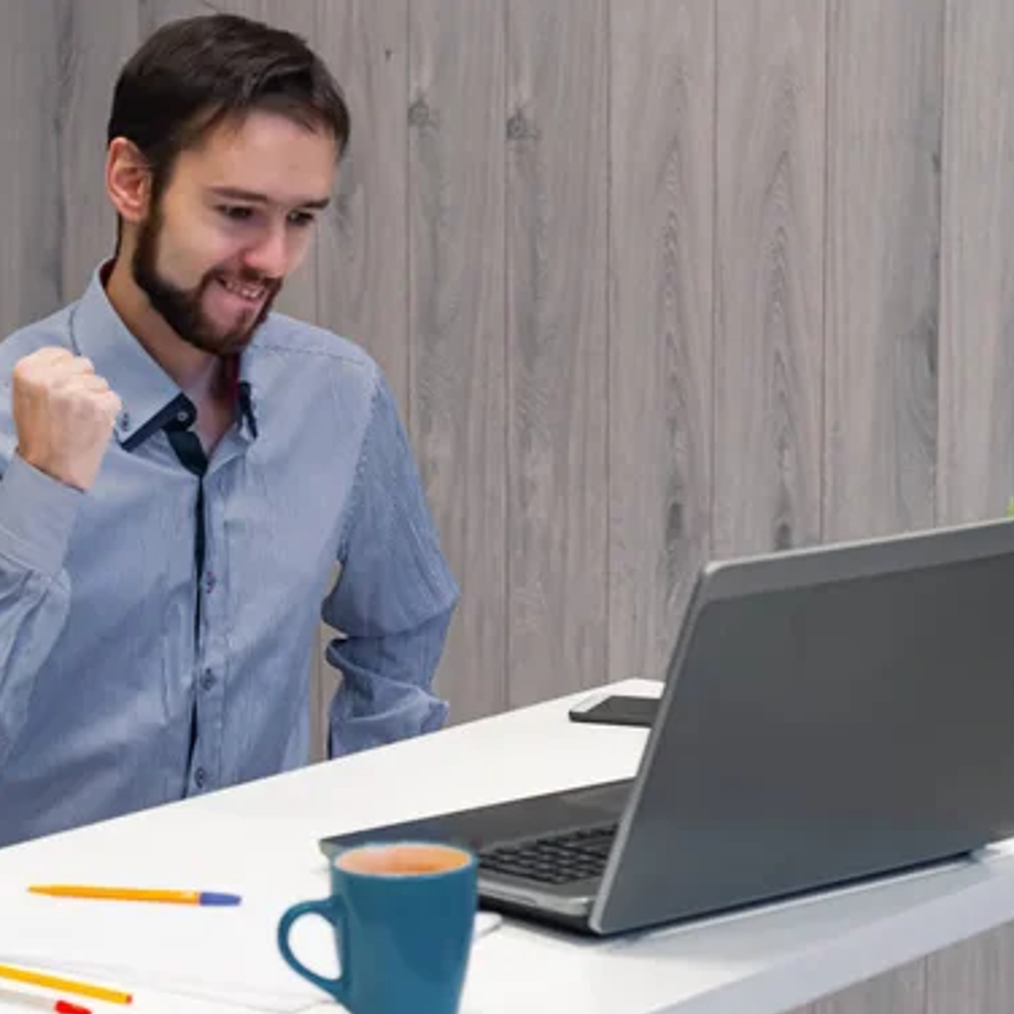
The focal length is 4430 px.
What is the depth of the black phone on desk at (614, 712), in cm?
346.0
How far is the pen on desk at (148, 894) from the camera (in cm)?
289.4
